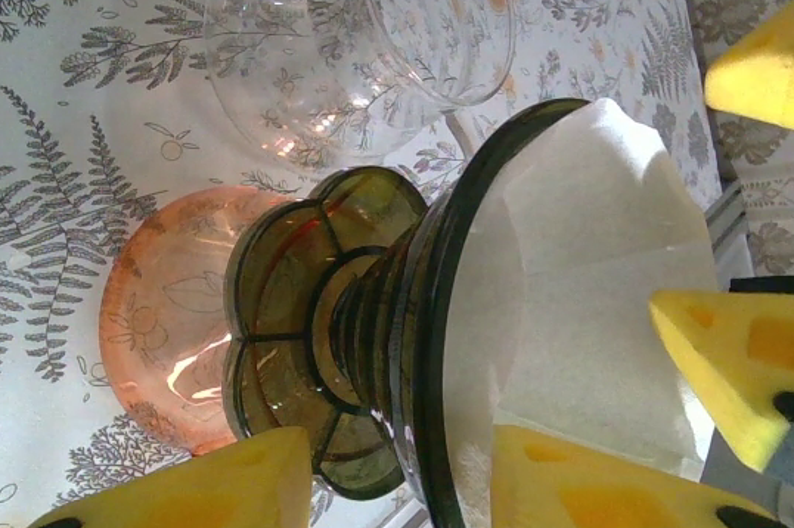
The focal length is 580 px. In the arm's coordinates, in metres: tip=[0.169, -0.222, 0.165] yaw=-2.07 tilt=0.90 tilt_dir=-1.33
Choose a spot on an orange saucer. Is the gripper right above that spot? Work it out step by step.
Orange saucer: at (160, 329)
Going straight down, the gripper lands at: (396, 451)
Error right in the picture ≈ 0.020 m (as if seen from straight overhead; perspective puts the point's pixel left of the landing spot)
Error up in the picture ≈ 0.015 m
Picture right, in the arm's axes = (cos(yaw), sin(yaw)) = (cos(-2.07), sin(-2.07)) = (-0.479, -0.878)
Picture up, in the arm's axes = (-sin(yaw), cos(yaw)) = (0.878, -0.479)
Move = error right × picture right + error up × picture up = 0.020 × (-0.479, -0.878) + 0.015 × (0.878, -0.479) = (0.004, -0.025) m
Goal = tip + move = (0.169, -0.222) + (0.004, -0.025) = (0.173, -0.247) m
Length of the move = √(0.004² + (-0.025)²) = 0.025 m
Lined up (within 0.02 m)? 0.025 ≥ 0.02, so no
